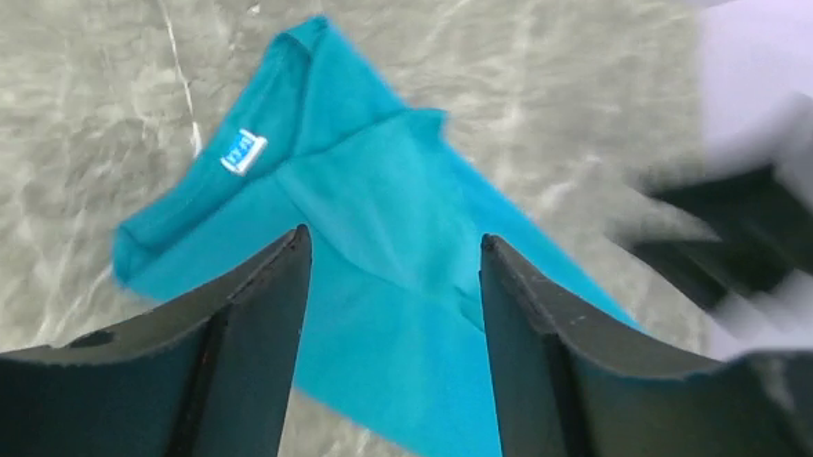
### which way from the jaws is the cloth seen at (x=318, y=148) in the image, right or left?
Left.

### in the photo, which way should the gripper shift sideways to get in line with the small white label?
Left.

